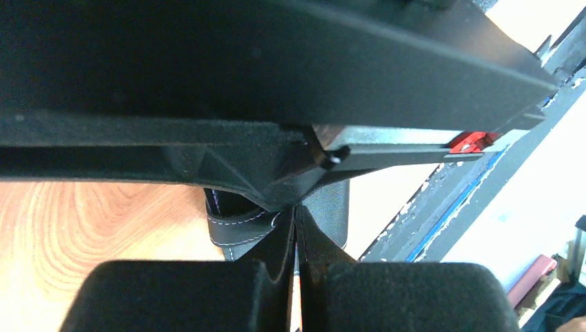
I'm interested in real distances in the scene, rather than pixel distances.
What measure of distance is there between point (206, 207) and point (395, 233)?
0.170m

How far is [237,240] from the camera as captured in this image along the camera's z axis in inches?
5.34

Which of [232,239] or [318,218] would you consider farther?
[318,218]

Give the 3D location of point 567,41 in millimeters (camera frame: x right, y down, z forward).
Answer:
(228, -108, 250)

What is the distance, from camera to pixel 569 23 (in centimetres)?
23.8

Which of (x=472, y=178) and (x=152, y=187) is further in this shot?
(x=472, y=178)

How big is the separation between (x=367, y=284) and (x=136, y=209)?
4.80 inches

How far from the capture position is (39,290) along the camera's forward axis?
122mm

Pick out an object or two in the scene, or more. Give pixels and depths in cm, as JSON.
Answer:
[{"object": "holder", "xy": [238, 225], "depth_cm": 13.2}]

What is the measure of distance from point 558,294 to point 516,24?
911 millimetres

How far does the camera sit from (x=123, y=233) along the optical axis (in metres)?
0.129

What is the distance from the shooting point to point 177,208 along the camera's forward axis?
0.137 metres

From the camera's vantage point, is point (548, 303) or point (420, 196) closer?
point (420, 196)

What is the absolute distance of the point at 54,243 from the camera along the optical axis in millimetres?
116

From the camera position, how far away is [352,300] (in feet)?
0.103

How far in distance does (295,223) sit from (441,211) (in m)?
0.205

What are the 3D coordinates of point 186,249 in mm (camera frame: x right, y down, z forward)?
(-56, 40, 149)

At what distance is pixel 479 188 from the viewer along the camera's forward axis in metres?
0.283
